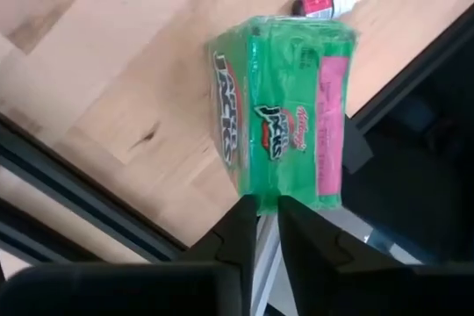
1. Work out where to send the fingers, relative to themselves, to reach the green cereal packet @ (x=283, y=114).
Right 0.2 inches / up 1.4 inches / forward 0.1 inches.
